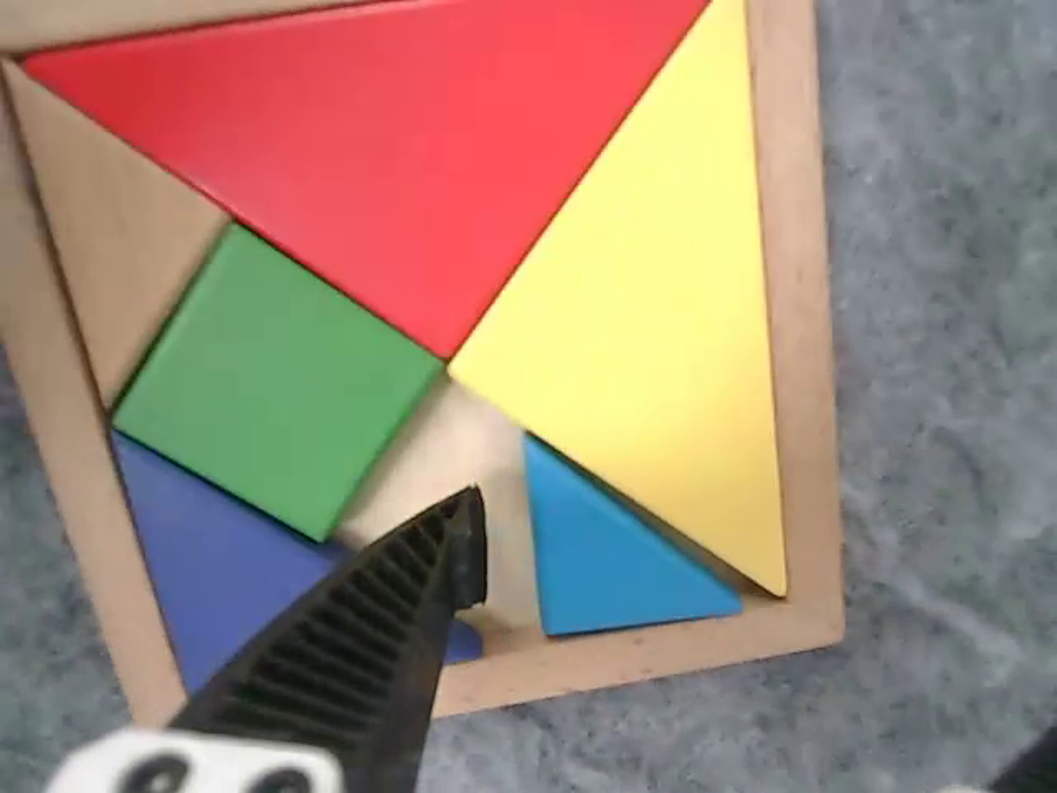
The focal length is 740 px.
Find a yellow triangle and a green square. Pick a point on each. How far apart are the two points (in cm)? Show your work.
Yellow triangle: pixel (661, 331), depth ≈ 12.5 cm
Green square: pixel (273, 380), depth ≈ 12.1 cm
Difference in the image plane ≈ 6.4 cm
Depth difference = 12.5 - 12.1 = 0.4 cm
Distance = √(difference in the image plane² + depth difference²) = √(6.4² + 0.4²) = 6.4 cm
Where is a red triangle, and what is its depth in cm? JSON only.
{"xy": [398, 166], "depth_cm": 11.7}
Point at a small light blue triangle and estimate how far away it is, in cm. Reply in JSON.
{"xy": [603, 564], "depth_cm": 12.9}
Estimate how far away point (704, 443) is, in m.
0.13
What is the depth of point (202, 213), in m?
0.12
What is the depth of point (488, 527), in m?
0.13
